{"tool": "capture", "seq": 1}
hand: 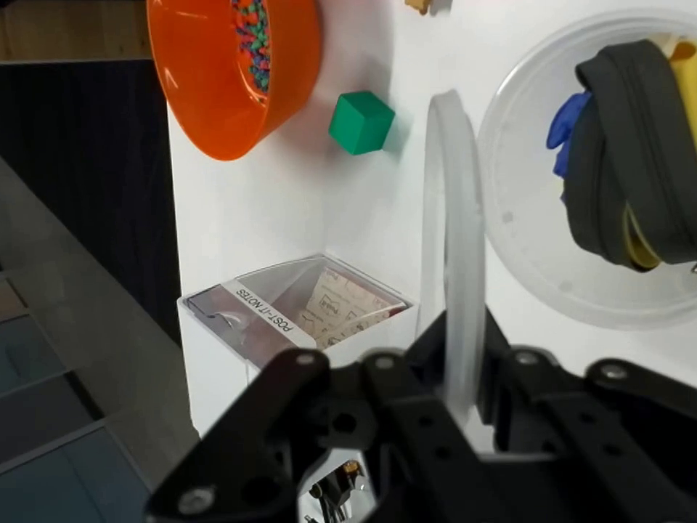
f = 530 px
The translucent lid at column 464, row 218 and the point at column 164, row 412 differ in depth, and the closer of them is the translucent lid at column 464, row 218.
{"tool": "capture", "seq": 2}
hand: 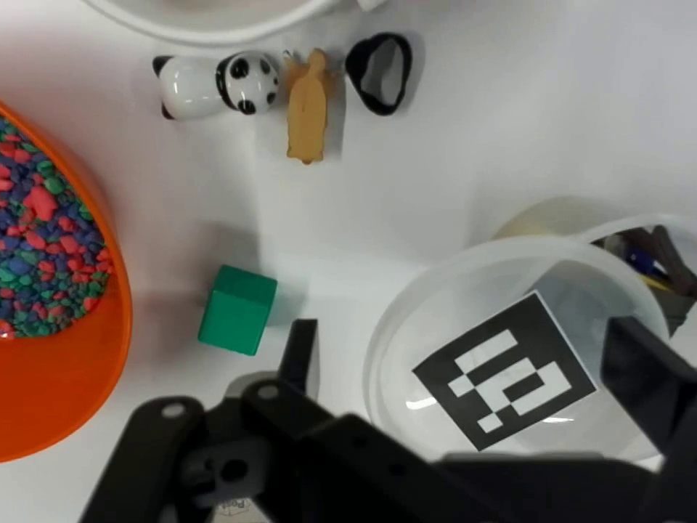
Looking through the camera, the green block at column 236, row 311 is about 0.25 metres away.
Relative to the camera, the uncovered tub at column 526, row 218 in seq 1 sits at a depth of 0.23 metres.
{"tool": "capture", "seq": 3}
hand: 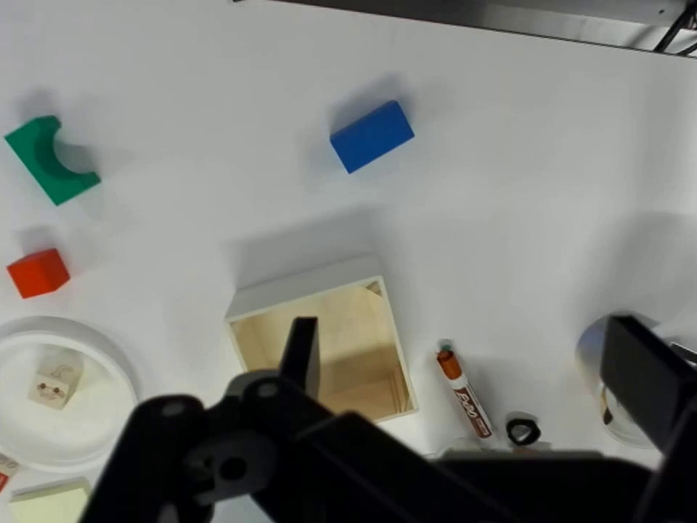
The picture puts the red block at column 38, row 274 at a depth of 0.44 metres.
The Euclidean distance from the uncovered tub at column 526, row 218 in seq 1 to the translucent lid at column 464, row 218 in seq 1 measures 0.11 metres.
